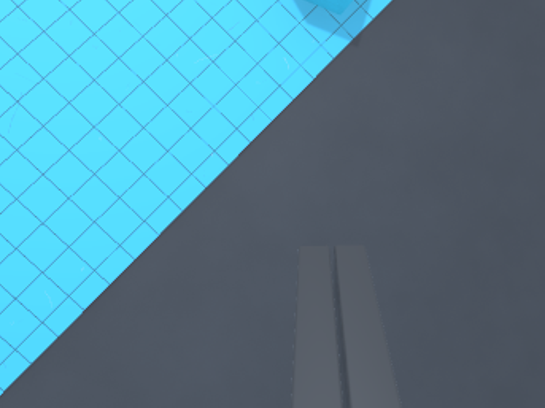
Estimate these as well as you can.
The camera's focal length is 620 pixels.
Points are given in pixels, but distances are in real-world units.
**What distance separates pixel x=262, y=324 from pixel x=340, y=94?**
142 millimetres

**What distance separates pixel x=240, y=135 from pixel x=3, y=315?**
154 millimetres

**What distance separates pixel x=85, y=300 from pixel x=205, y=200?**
82 millimetres

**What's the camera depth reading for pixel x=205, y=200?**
351 millimetres

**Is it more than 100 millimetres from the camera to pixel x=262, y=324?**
yes

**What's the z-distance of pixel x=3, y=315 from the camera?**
327 millimetres

